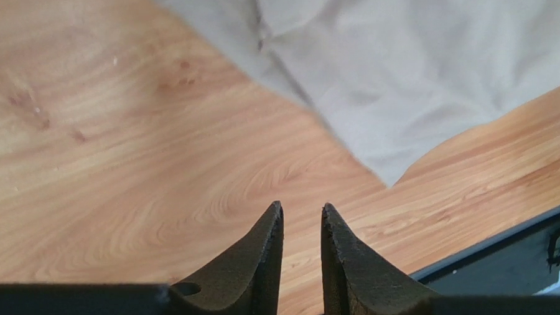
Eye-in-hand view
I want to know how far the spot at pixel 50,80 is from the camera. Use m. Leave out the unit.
0.236
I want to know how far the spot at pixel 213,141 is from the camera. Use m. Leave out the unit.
0.283
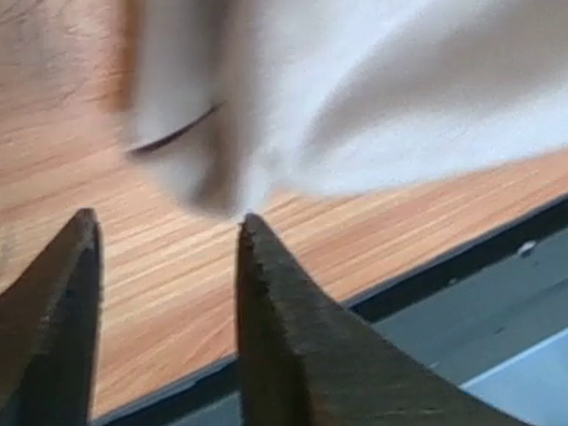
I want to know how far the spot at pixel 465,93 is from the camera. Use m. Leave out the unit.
0.190
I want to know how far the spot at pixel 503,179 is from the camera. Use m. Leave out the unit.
0.299
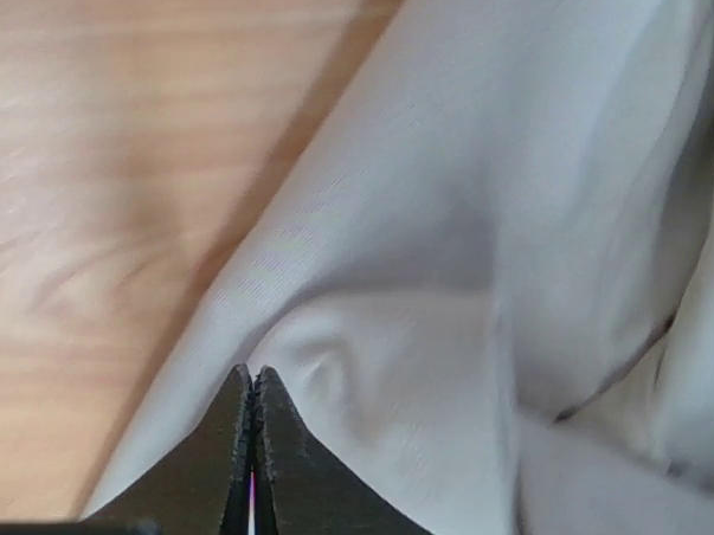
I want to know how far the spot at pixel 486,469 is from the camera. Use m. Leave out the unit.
0.191
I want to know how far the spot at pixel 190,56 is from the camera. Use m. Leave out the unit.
0.164
